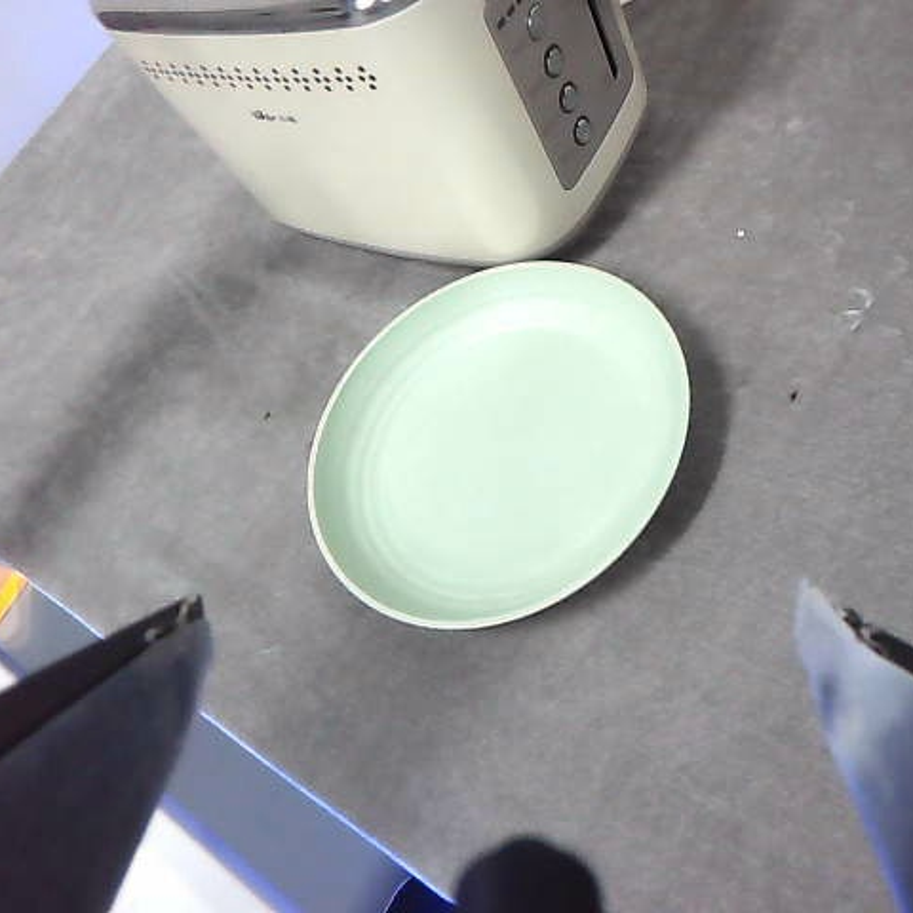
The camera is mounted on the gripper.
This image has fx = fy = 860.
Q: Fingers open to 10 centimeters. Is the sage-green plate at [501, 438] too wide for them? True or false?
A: True.
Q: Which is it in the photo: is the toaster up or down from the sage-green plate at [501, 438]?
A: Up.
